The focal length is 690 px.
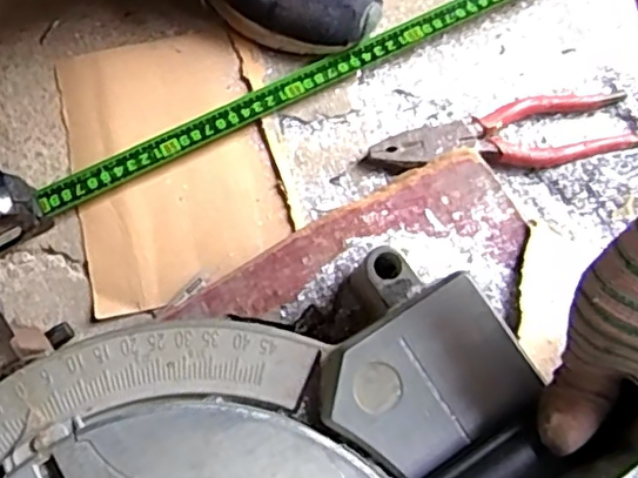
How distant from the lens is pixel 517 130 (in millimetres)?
514

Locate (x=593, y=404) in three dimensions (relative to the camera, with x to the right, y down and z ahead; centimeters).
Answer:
(12.7, 7.6, 32.4)

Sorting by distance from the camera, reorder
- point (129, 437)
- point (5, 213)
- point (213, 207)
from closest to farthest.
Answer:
point (129, 437) → point (5, 213) → point (213, 207)

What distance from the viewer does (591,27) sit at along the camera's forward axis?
0.537 metres

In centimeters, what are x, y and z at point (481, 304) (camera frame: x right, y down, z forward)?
(8.7, 3.5, 37.5)

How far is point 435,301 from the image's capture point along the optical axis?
37.6cm

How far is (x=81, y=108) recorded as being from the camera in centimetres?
50.3

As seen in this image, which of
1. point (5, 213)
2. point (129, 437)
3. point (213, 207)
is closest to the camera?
point (129, 437)

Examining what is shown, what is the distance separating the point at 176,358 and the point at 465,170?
23.1 centimetres

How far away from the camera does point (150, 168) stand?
49.0 cm

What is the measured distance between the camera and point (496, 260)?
0.462 meters

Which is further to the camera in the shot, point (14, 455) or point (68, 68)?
point (68, 68)

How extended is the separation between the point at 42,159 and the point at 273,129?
0.169m

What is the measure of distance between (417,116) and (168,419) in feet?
0.943

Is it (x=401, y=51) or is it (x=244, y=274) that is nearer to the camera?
(x=244, y=274)

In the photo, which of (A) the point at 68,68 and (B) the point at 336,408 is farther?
(A) the point at 68,68

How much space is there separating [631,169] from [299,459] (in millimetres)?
324

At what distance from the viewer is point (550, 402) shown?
0.334 metres

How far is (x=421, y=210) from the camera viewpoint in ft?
1.526

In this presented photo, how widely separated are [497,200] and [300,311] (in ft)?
0.505

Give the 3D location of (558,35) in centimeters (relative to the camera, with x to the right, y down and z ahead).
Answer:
(18.5, -15.7, 53.6)

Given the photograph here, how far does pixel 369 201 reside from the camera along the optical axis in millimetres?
460

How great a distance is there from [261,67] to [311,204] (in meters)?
0.112
